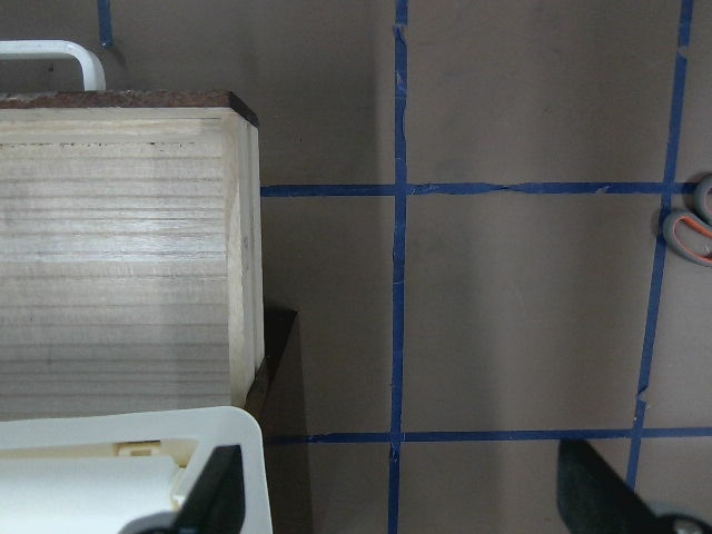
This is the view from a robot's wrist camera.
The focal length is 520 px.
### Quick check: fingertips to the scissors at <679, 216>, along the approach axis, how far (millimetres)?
305 millimetres

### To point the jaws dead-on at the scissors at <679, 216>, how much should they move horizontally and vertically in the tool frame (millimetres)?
right 270 millimetres / up 69 millimetres

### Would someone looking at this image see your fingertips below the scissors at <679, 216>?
yes

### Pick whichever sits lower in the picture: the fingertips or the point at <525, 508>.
the point at <525, 508>

